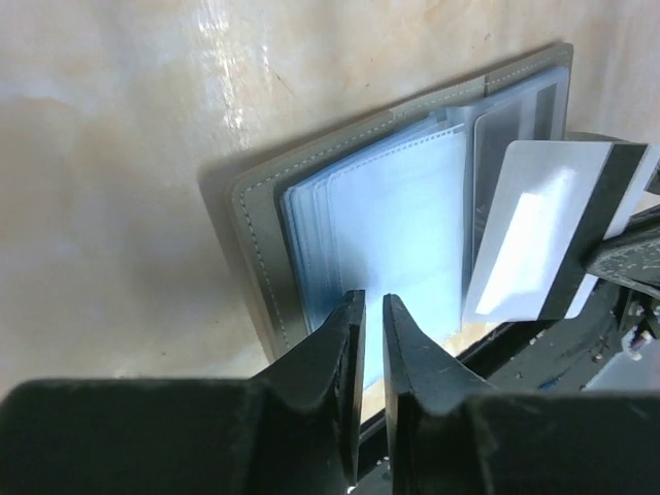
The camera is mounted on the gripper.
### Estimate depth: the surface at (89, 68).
About 9 centimetres.

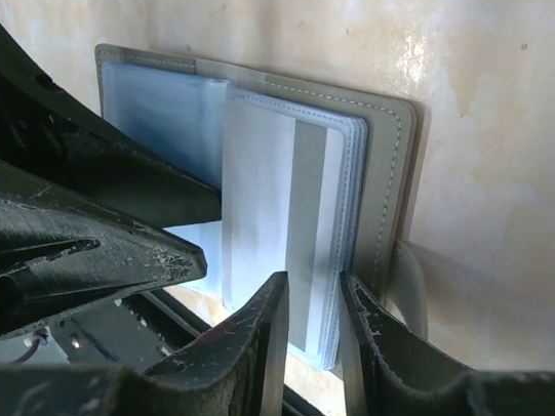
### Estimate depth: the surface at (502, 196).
About 11 centimetres.

